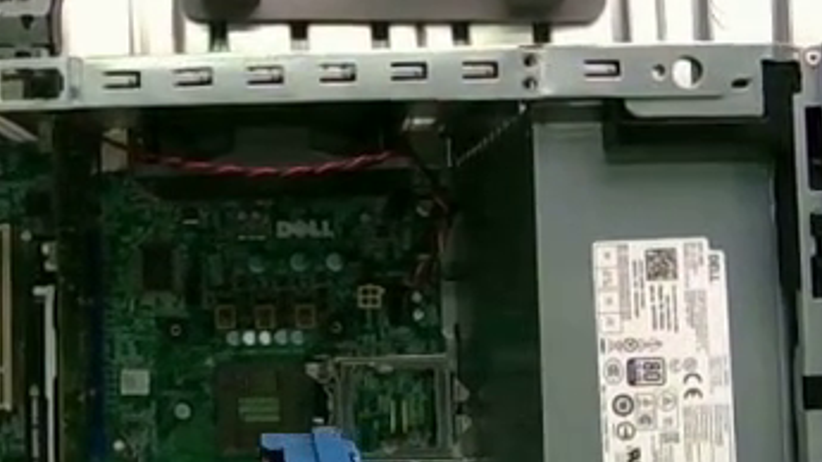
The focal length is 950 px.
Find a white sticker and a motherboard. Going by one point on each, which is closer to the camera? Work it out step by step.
White sticker: pixel (661, 289), depth ≈ 30.0 cm
Motherboard: pixel (137, 320), depth ≈ 44.2 cm
Comparison: 30.0 < 44.2
Closer: white sticker
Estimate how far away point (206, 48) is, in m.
0.461
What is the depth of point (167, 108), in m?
0.293
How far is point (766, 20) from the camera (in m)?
0.462
